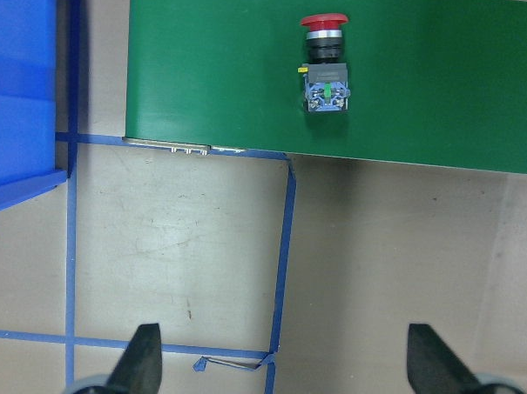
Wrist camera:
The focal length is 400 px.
Prompt: Give the end-effector-frame move to the red mushroom-cap push-button at (324, 63), all three parts. Answer in a sentence.
Response: Measured from the fingertips in the gripper frame, the red mushroom-cap push-button at (324, 63) lies 0.045 m right, 0.143 m up and 0.209 m forward.

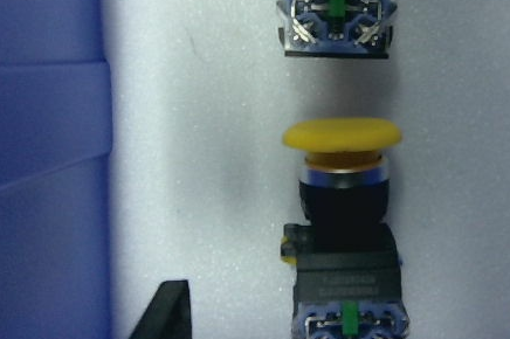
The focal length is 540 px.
Prompt: Give the end-effector-frame move to the yellow button at (337, 136), all three parts. Answer in a sentence.
Response: Measured from the fingertips in the gripper frame, the yellow button at (337, 136) lies 0.007 m left, 0.043 m up and 0.017 m forward.

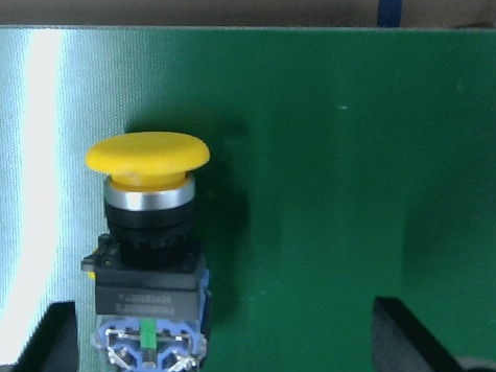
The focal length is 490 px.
Prompt: Give the end-effector-frame move to the glossy green conveyor belt at (352, 146), all three parts. Answer in a sentence.
Response: Measured from the fingertips in the gripper frame, the glossy green conveyor belt at (352, 146) lies 0.045 m right, 0.053 m up and 0.012 m forward.

